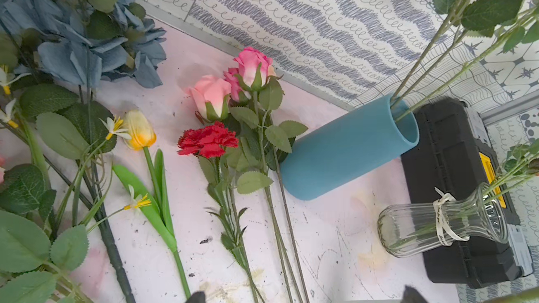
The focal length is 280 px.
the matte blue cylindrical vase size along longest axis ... 214 mm
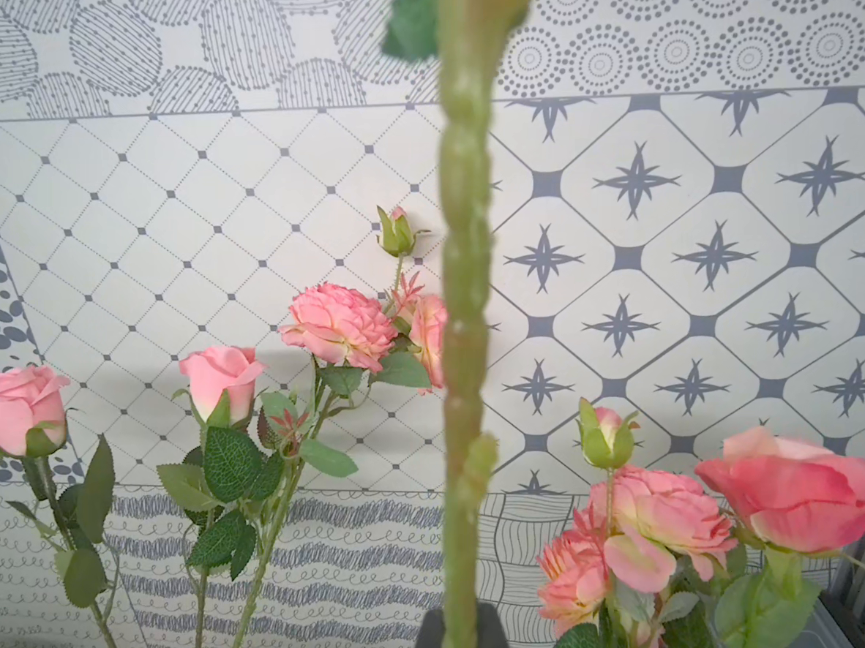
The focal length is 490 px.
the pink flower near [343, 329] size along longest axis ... 69 mm
